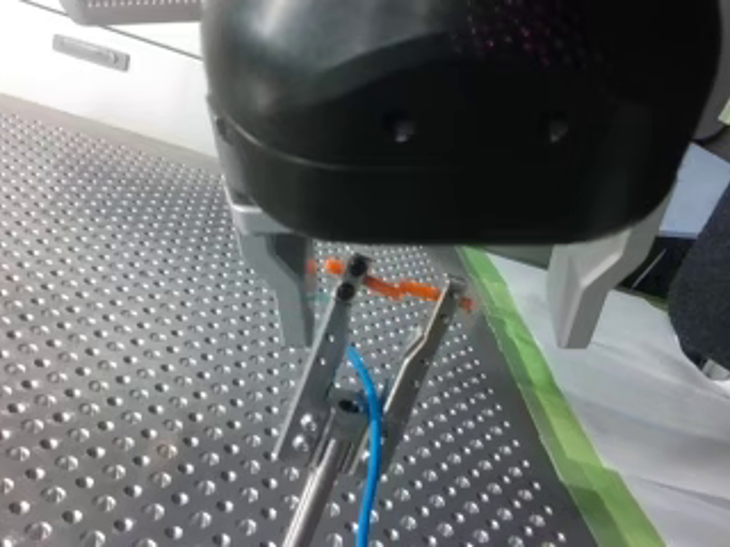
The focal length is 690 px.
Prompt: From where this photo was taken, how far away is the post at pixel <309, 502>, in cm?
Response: 19.5 cm, roughly.

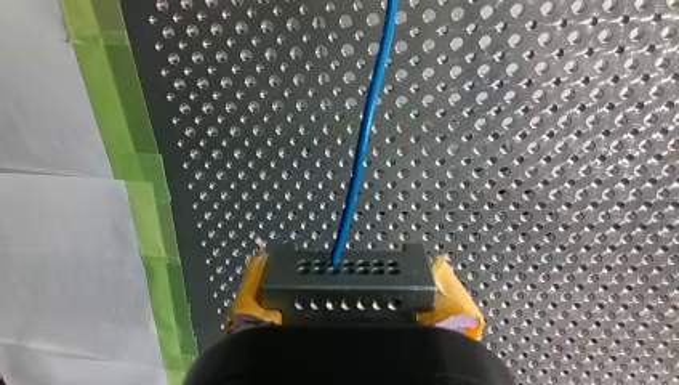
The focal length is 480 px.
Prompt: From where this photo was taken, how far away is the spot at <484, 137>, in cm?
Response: 37.8 cm, roughly.

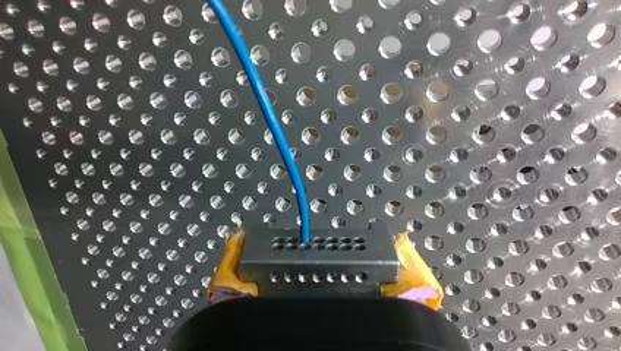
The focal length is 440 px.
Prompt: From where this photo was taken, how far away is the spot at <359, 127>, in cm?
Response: 21.1 cm, roughly.

